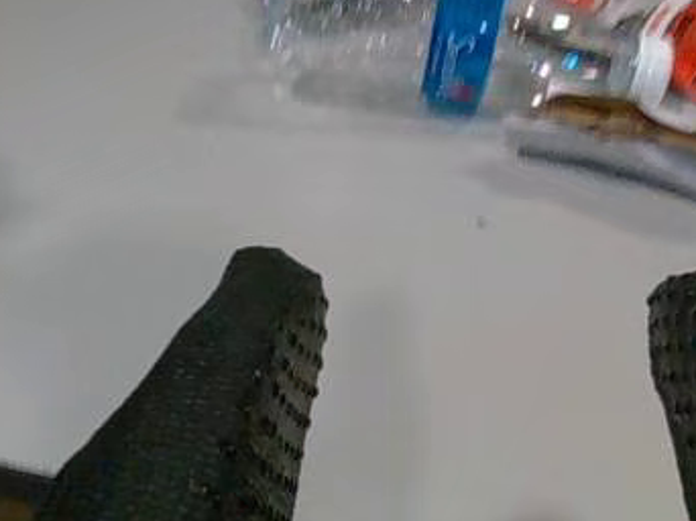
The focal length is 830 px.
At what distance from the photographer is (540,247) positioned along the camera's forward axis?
0.246 meters

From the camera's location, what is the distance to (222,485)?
0.064m

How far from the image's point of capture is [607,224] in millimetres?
252

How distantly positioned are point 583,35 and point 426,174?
0.089 metres

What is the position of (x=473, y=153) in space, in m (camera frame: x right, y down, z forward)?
(0.044, -0.038, 0.285)

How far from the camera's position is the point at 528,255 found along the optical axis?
0.799ft

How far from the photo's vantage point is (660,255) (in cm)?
24.1

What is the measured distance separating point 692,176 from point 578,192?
0.037 metres

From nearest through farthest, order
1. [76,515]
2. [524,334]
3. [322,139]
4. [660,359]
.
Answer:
[76,515] → [660,359] → [524,334] → [322,139]

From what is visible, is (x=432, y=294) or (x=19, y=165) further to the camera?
(x=19, y=165)

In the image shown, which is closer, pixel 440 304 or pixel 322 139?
pixel 440 304

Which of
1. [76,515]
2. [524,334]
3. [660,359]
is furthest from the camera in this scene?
[524,334]

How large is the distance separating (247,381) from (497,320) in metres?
0.160

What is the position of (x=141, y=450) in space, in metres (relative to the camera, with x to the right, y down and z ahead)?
(-0.015, 0.014, 0.064)

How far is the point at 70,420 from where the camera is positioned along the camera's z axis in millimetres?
208

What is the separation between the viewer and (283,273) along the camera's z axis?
90 millimetres

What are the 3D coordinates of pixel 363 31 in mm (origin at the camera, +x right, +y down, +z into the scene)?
(6, -89, 318)

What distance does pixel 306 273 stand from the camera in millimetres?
93

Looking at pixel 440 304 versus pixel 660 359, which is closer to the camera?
pixel 660 359

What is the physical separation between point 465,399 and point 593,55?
15.7cm

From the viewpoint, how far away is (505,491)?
0.601 ft

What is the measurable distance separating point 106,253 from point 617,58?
0.621 ft

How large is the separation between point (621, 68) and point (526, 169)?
5.6 centimetres
